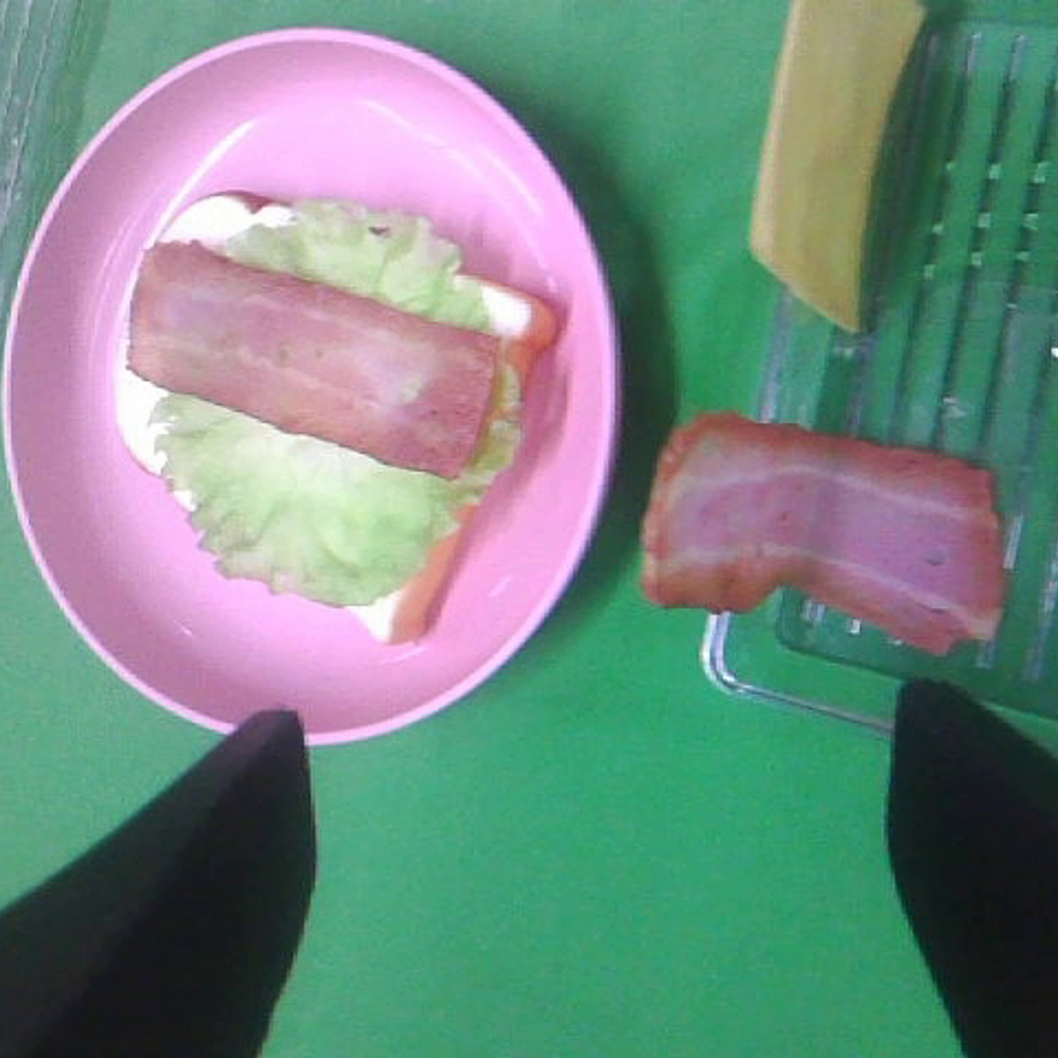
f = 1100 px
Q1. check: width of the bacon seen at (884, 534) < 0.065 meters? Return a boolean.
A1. true

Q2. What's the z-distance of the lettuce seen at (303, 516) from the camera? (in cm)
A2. I'd estimate 32.6 centimeters.

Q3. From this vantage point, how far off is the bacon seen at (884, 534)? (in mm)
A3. Depth: 283 millimeters.

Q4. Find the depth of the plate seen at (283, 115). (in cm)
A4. I'd say 35.0 centimeters.

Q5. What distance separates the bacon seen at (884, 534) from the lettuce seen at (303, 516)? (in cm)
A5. I get 16.6 centimeters.

